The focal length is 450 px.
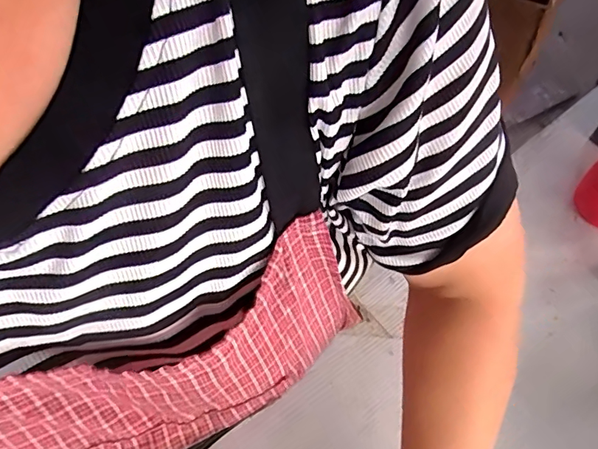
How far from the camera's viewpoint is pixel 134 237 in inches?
7.83

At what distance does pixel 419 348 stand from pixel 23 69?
287mm

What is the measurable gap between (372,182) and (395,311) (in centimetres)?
39.3

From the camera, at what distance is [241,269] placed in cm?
23.2

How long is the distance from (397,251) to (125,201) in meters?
0.160

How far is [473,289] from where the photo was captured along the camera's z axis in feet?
0.954

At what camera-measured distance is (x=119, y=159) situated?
7.10 inches

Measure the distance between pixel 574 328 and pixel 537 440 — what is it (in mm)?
156

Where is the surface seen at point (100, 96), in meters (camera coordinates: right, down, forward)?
(-0.070, -0.045, 0.166)

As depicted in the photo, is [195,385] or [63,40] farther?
[195,385]

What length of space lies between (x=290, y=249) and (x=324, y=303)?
0.060 m

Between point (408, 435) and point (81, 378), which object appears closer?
point (81, 378)

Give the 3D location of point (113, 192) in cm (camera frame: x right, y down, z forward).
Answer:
(-7.3, -1.3, 18.5)

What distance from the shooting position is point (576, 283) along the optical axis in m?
0.594

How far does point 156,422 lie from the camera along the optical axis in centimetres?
27.2

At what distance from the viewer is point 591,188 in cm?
61.5

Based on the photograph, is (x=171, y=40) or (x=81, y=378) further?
(x=81, y=378)

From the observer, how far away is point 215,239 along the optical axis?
0.700 ft

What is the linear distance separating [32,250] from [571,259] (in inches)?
26.13

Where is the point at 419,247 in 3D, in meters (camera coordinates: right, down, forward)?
(0.073, 0.014, 0.269)

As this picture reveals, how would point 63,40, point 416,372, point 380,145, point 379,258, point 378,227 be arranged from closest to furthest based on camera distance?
point 63,40 → point 380,145 → point 378,227 → point 379,258 → point 416,372

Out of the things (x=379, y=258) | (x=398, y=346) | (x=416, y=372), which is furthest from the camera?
(x=398, y=346)

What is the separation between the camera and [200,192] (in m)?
0.199
